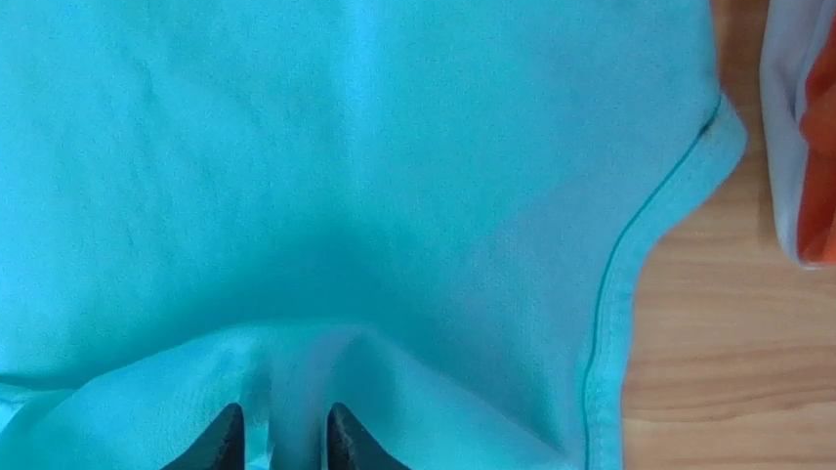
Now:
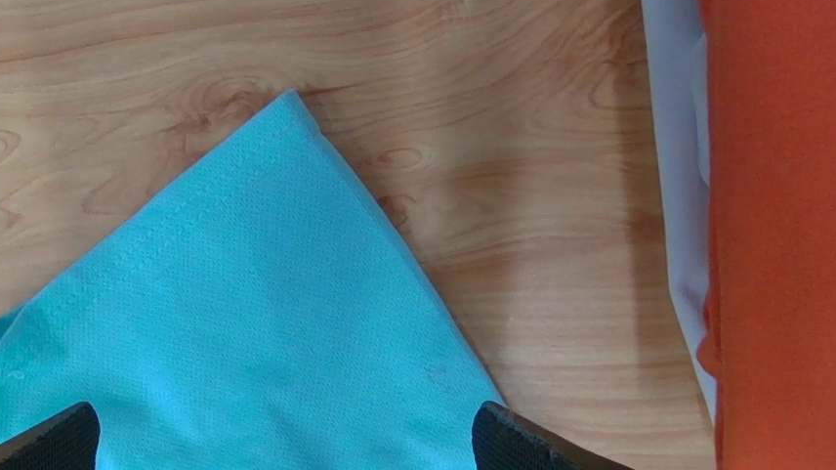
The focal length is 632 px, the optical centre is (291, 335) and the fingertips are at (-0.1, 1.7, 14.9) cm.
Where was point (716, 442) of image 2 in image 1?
[797, 244]
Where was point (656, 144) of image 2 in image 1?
out of view
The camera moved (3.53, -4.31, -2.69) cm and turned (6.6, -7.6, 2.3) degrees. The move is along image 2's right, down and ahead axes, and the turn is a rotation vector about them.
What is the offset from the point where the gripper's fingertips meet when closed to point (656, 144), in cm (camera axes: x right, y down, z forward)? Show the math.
Same point in image 1: out of view, so can't triangulate
Depth ≈ 18.4 cm
Right of the camera ≈ 10.8 cm
Down from the camera ≈ -5.6 cm
Offset = (right, down, depth) - fingertips = (10.8, -5.6, 18.4) - (-0.1, 1.7, 14.9) = (10.9, -7.3, 3.5) cm
Is that point where the fingertips would close? no
